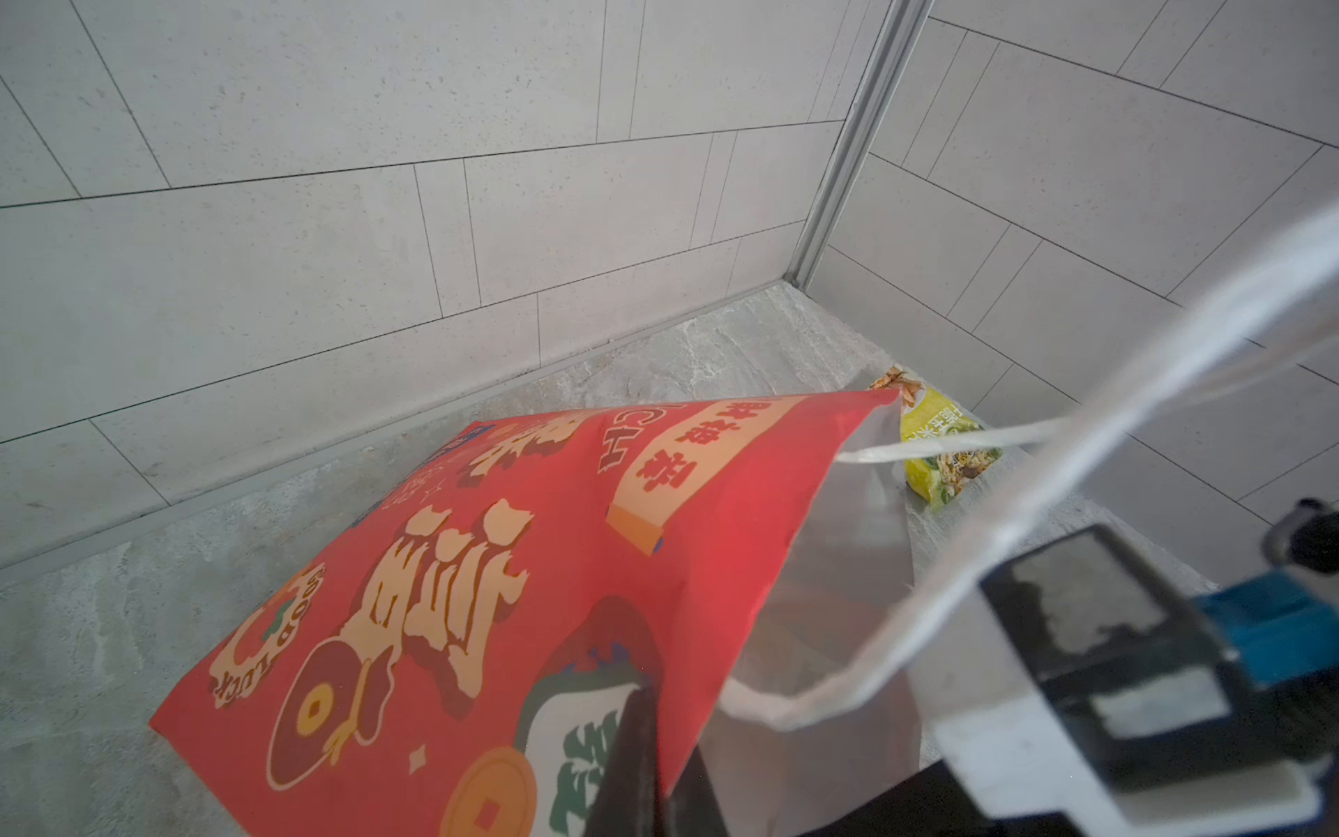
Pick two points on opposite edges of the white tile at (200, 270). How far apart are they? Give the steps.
Physical span ~ 12.2 cm
Edges: (186, 190), (220, 378)
Span in the image = sqrt((220 - 186)**2 + (378 - 190)**2) = 191 px
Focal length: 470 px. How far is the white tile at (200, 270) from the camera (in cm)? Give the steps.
Distance = focal length * physical span / span in the image = 470 * 12.2 / 191 = 30.0 cm
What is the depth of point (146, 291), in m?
0.293
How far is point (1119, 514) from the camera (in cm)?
60.2
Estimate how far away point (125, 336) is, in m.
0.298
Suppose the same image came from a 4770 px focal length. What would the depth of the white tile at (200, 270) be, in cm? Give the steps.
Distance = focal length * physical span / span in the image = 4770 * 12.2 / 191 = 304.7 cm
